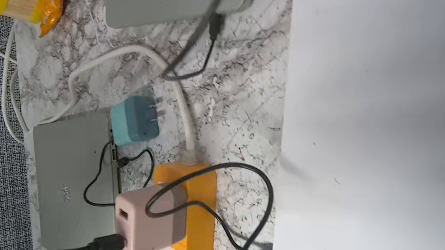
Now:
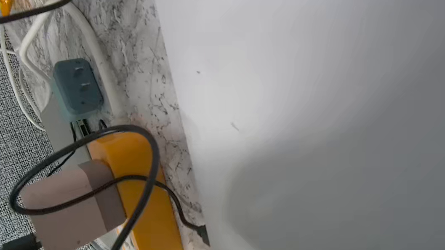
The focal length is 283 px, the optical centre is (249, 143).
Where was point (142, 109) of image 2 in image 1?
[213, 151]
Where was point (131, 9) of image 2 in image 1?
[236, 83]
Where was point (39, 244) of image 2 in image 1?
[122, 244]
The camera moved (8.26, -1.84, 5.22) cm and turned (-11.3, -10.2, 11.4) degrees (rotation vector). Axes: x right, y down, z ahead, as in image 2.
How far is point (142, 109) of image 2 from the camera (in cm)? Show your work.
In image 1: (213, 151)
Lens distortion: small
Without the rotation = (213, 151) rotated by (11.3, 10.2, -11.4) degrees = (260, 97)
Disparity in x = 260 - 142 = 118 px
Pixels from centre = 260 - 249 = 11 px
Depth = (focal length * move right - pixels from centre * move ahead) / disparity = (283 * 8.26 - 11 * 5.22) / 118 = (2337.58 - 57.42) / 118 = 2280.16 / 118 = 19.3 cm
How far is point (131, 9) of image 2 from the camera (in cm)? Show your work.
In image 1: (236, 83)
Lens distortion: small, but non-square pixels can throw off triangulation
Depth by eye ≈ 16.0 cm
